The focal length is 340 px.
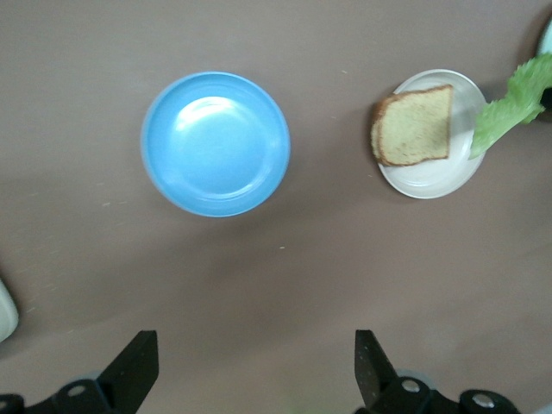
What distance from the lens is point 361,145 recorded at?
0.527 meters

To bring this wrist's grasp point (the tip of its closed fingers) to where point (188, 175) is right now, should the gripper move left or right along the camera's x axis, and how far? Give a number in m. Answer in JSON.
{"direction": "left", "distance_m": 0.120}

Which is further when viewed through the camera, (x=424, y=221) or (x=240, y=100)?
(x=424, y=221)

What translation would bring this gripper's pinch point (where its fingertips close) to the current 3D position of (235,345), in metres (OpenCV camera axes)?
(-0.066, 0.172, 0.414)

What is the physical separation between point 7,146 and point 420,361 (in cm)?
78.9

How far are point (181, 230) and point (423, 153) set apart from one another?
1.283 ft

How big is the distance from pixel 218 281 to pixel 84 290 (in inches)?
7.89

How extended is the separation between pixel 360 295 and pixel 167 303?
0.331 meters

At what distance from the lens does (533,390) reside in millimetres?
764

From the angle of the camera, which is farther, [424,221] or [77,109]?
[424,221]

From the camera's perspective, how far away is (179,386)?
0.580 metres

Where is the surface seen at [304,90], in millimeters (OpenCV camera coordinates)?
(38, -175, 489)

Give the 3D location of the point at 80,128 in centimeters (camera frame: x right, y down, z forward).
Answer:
(-26.5, -11.0, 44.3)

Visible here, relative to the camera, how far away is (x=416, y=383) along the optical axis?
0.104 meters

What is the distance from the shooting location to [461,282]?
63.9 centimetres

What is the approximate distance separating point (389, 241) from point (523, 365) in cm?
47.7

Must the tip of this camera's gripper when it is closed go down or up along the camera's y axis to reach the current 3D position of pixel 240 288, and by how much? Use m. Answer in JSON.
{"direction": "down", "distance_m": 0.066}

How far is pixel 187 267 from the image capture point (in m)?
0.525

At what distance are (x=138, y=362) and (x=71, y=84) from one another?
43.0 centimetres

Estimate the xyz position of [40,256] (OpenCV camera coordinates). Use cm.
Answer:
(-34.3, 6.6, 47.7)

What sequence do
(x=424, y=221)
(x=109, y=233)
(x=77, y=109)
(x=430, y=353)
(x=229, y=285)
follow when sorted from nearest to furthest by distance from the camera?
(x=77, y=109), (x=109, y=233), (x=229, y=285), (x=424, y=221), (x=430, y=353)

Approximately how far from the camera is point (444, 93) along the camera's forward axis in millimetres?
491

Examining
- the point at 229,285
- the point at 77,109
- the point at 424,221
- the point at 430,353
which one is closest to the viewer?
the point at 77,109

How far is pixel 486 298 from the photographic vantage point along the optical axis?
2.171ft

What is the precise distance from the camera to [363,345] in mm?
134

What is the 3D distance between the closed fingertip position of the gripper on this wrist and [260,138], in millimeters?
364

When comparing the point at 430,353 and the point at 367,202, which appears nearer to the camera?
the point at 367,202
